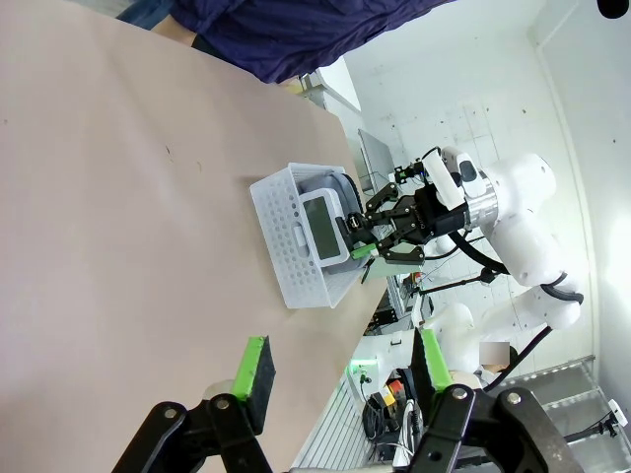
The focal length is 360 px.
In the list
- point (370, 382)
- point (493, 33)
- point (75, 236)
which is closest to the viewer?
point (75, 236)

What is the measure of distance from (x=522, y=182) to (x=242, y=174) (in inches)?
16.69

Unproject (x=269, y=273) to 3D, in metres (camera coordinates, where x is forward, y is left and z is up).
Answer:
(0.509, 0.066, -0.045)

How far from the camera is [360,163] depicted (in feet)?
5.952

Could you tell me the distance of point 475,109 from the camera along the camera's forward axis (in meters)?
2.758

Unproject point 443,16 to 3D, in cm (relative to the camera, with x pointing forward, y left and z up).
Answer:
(237.5, -104.0, 183.7)

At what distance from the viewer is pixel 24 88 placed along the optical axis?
0.202 m

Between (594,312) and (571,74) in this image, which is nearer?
(571,74)

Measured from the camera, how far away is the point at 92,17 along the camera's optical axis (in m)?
0.272

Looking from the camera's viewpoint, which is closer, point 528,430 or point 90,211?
point 528,430

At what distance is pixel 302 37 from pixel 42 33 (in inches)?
16.92

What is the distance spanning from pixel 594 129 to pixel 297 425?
2.862 metres

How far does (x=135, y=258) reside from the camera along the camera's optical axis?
29.6 centimetres

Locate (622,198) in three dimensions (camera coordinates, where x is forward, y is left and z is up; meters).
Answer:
(1.874, -2.212, 0.312)

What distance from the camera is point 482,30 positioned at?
97.82 inches

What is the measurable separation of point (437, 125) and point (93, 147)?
3.093 m

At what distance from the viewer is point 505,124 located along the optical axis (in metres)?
2.686

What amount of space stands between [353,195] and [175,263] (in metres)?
0.404

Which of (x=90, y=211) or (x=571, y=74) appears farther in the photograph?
(x=571, y=74)

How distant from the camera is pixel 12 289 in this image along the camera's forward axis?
0.589ft

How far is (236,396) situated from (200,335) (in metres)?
0.276

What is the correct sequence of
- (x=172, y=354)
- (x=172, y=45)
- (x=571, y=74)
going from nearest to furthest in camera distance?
1. (x=172, y=354)
2. (x=172, y=45)
3. (x=571, y=74)

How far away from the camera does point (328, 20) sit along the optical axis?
51.1 cm
